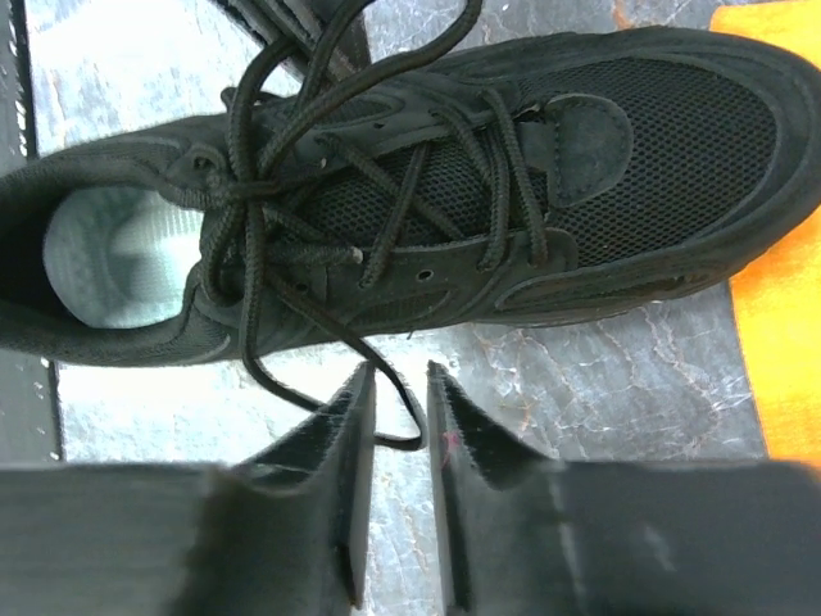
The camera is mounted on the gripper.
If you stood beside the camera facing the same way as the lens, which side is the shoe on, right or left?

right

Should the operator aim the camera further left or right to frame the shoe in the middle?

right

